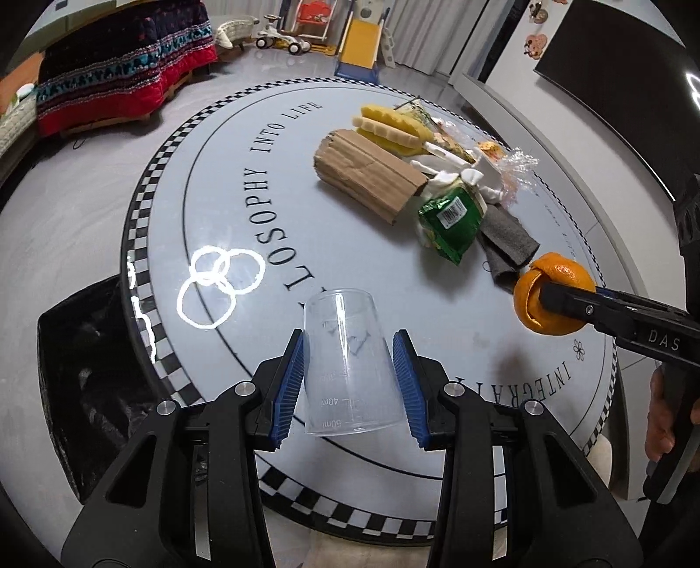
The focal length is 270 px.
**What is the distance between the camera and pixel (293, 475), in inches? Roughly is fine. Digits only.**
5

**What's the distance to pixel (456, 250) from the camera position, in inches? Roughly is fine. Digits only.**
9

**How far away does the grey cloth sit from the point where this was shot, in inches? Roughly is fine. Digits only.**
10

**How far away from the viewer does the green wrapper sit, in inches? Roughly is fine. Digits only.**
8

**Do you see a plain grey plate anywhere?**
No.

